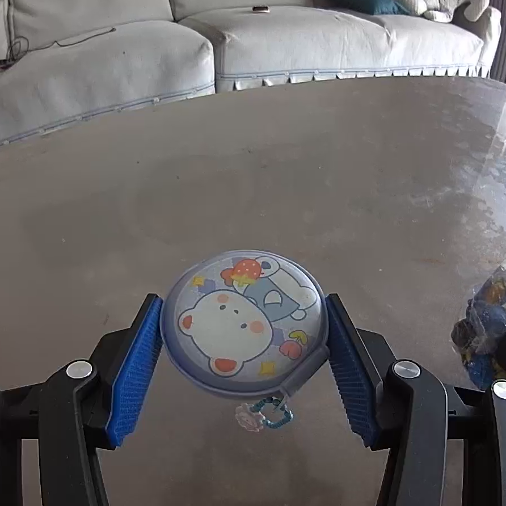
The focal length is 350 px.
**is the round blue cartoon-bear pouch thinner than 36 millimetres across
Reply YES or NO.**
NO.

**Work out how far the round blue cartoon-bear pouch is from the camera's viewpoint. Tell me briefly.**
About 100 millimetres.

